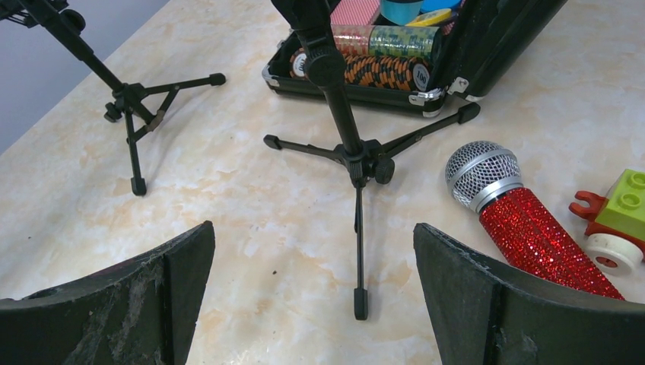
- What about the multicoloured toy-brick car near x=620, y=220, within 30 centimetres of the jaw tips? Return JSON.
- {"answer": true}
